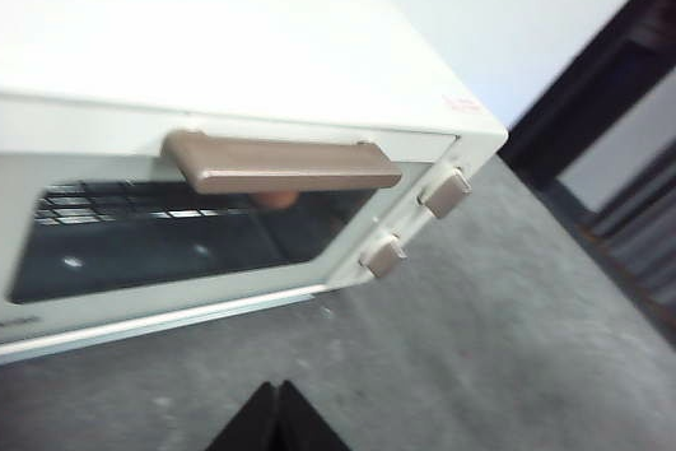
Q: Robot self-check: advance 20 cm in gripper direction; still short of the handle? Return a boolean.
A: false
